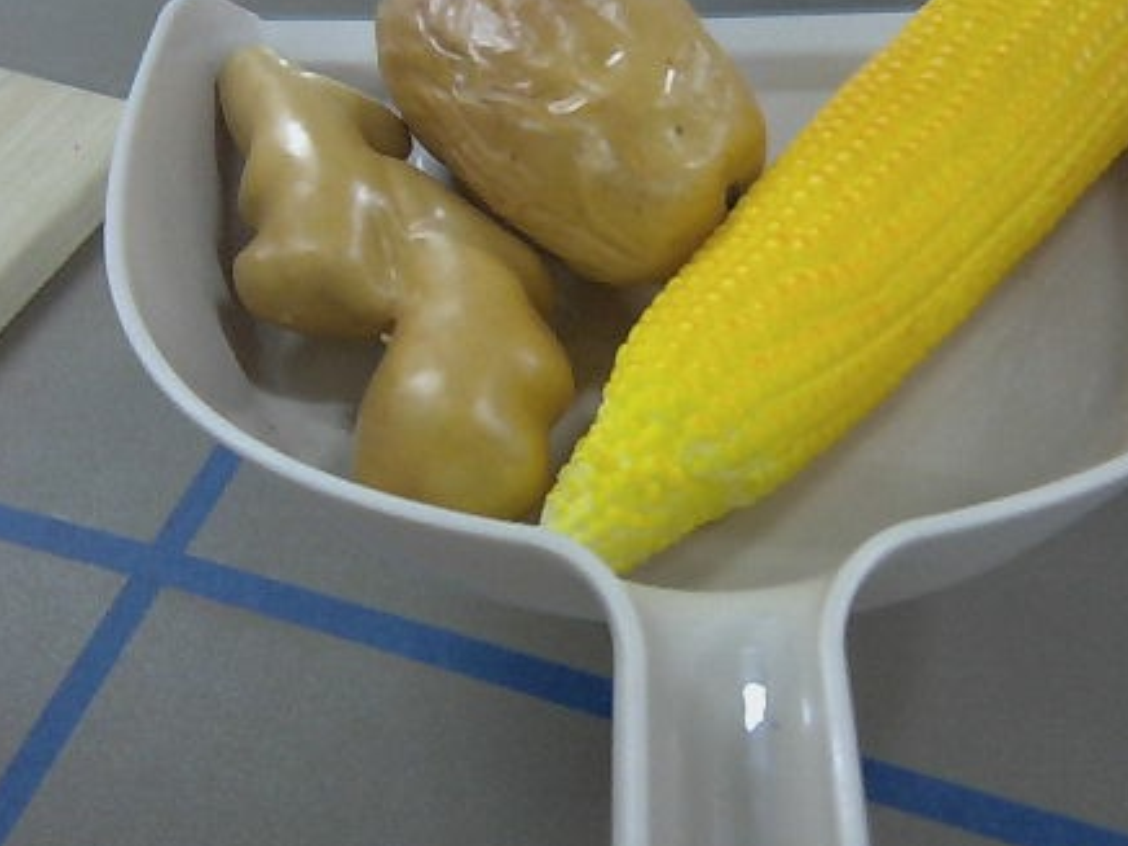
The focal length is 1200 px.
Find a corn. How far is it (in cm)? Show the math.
Pixel: (966, 138)
Endpoints: (801, 135), (976, 304)
Size in the image = √((976 - 801)² + (304 - 135)²) = 243 px
Physical size ≈ 4.6 cm
Distance from the camera = focal length · physical size / size in the image = 1200 · 4.6 / 243 = 22.7 cm
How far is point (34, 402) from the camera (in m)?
0.36
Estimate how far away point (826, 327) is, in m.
0.20
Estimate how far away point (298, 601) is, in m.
0.32
